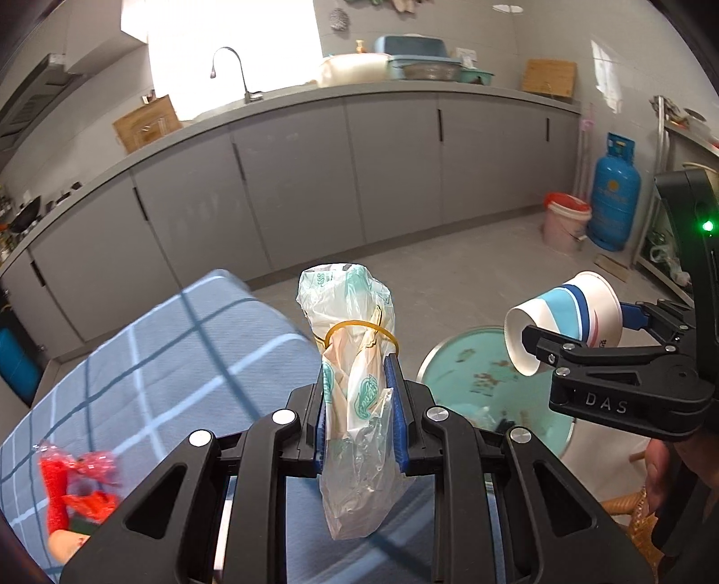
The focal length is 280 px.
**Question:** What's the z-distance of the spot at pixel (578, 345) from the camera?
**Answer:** 10.9 centimeters.

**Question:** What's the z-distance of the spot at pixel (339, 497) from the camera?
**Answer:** 8.8 centimeters.

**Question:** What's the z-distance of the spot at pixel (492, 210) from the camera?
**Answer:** 134.7 centimeters.

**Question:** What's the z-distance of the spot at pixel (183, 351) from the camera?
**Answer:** 27.7 centimeters.

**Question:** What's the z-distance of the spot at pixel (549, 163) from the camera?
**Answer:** 126.9 centimeters.

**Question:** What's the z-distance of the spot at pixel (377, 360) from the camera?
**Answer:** 11.9 centimeters.

